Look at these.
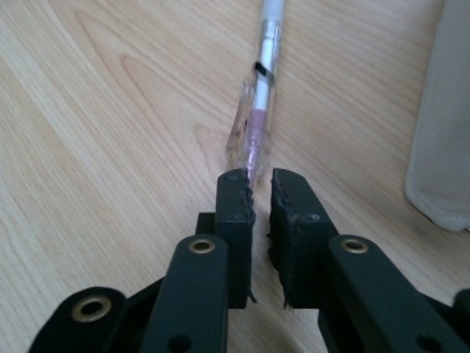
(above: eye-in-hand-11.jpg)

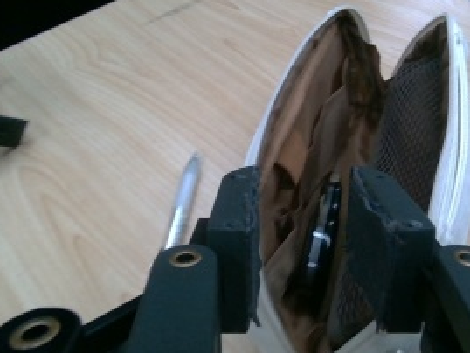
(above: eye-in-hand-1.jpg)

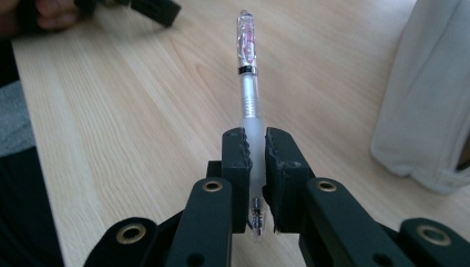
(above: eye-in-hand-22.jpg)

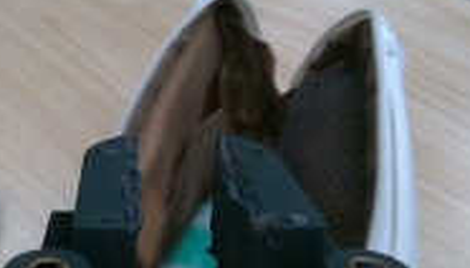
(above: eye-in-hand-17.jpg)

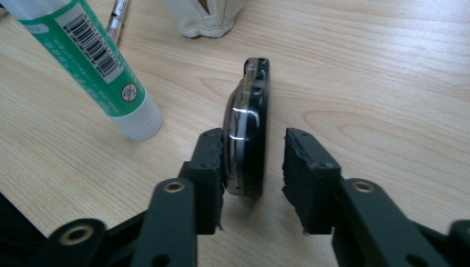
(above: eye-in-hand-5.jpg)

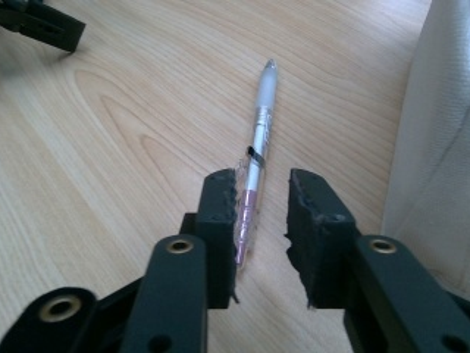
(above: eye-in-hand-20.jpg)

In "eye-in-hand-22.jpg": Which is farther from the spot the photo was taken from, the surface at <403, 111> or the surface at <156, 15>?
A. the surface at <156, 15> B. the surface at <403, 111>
A
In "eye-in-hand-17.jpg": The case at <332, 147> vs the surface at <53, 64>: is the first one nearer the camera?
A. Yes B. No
A
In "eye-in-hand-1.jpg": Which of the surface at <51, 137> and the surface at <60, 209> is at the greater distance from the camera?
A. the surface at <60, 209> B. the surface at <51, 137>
B
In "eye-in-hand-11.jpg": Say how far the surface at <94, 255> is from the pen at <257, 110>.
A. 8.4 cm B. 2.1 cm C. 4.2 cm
A
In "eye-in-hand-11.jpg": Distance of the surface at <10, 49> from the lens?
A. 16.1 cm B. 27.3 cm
A
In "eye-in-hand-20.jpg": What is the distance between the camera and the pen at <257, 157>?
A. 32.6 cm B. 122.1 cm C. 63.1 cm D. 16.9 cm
D
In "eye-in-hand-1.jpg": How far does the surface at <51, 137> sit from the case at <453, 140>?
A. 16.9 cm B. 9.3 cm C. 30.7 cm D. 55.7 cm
C
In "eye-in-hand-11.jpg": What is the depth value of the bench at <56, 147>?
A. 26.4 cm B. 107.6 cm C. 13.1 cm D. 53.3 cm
C
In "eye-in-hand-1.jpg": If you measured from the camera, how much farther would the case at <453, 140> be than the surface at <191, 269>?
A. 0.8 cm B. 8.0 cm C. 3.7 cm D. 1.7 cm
B
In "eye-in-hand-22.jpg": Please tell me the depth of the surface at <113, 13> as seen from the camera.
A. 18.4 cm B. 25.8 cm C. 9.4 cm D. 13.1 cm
B
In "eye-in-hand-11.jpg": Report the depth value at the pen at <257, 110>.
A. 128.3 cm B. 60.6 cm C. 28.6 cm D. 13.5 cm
D
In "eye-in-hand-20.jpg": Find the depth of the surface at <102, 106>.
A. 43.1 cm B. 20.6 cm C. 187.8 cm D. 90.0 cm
B
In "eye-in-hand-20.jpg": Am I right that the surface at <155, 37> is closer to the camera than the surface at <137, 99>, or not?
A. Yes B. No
B
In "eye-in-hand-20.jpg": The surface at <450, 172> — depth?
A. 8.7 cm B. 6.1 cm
A
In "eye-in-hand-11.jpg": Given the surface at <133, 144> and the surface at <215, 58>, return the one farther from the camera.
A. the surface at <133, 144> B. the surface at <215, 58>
B
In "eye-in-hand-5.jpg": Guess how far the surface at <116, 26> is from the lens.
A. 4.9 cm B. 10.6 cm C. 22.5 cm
C
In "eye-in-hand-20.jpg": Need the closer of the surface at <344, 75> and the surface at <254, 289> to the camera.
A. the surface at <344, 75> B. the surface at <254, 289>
B
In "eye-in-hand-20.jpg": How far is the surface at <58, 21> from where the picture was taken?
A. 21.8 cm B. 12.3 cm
A
